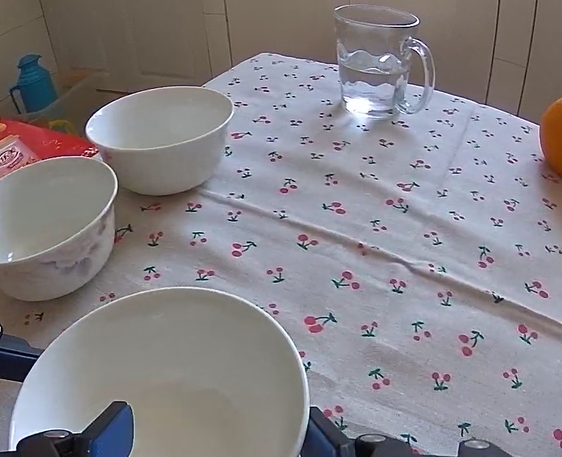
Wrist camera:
Determine whether the point at (30, 102) or the point at (382, 286) is closer to the camera. -> the point at (382, 286)
Measure the point at (316, 356) to the point at (486, 274), straight line. -> 132 millimetres
Could you check which is nearer to the camera, the point at (346, 20) or the point at (178, 56)? -> the point at (346, 20)
Which lies at the greater depth: the point at (316, 356) or the point at (189, 63)? -> the point at (189, 63)
How far into the scene is the point at (486, 274), counting from the camera? -> 288 millimetres
What's the length of the vector from the point at (178, 56) to the point at (382, 286)? -> 1408 millimetres
